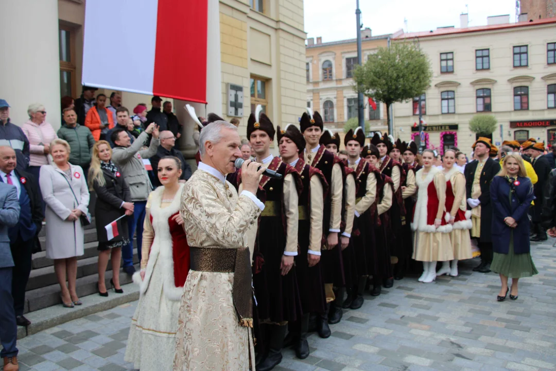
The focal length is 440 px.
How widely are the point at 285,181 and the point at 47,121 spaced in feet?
15.8

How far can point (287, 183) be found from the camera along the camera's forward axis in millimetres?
4164

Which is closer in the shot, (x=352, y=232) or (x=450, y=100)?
(x=352, y=232)

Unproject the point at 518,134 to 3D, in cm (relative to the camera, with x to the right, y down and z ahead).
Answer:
(2136, -451, 3947)

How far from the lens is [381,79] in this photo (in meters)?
23.1

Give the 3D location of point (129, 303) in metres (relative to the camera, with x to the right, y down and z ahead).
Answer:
(-2.02, 1.60, 6.05)

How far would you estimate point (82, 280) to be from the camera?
6.17m

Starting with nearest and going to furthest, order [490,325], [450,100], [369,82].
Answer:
[490,325] < [369,82] < [450,100]

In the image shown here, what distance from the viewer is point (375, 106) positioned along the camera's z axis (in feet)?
80.3

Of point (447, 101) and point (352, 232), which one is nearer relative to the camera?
point (352, 232)

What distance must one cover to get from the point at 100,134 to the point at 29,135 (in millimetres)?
1668

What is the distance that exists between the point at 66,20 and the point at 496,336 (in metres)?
10.5

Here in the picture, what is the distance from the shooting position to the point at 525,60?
39.9 metres

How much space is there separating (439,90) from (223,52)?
33.4m

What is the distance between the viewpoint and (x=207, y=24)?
10.3 metres

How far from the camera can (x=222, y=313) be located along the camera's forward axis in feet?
8.46

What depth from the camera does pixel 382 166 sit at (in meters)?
7.37

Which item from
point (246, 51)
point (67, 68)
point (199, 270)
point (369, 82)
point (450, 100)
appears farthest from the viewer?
point (450, 100)

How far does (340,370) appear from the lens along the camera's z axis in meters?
4.04

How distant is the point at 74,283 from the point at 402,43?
24.2 meters

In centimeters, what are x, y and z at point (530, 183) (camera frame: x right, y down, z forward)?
(339, -2, 595)

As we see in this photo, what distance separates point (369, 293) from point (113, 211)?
3872 mm

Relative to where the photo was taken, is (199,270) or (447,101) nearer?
(199,270)
